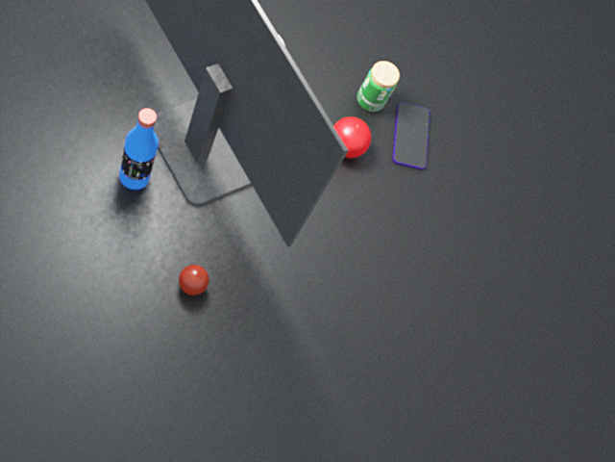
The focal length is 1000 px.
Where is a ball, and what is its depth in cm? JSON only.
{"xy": [193, 279], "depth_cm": 185.4}
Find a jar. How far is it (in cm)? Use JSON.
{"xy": [378, 87], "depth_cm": 209.6}
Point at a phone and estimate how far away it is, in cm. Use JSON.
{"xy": [411, 136], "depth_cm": 217.0}
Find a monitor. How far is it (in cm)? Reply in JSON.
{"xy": [246, 113], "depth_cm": 177.3}
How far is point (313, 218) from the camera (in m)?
2.034
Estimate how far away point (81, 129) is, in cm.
198.4
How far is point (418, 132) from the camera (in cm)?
217.9
